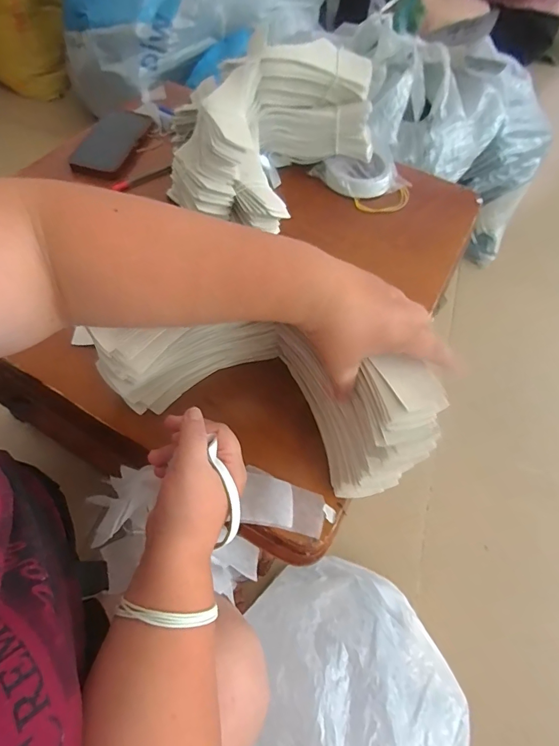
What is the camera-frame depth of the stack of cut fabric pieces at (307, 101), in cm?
61.6
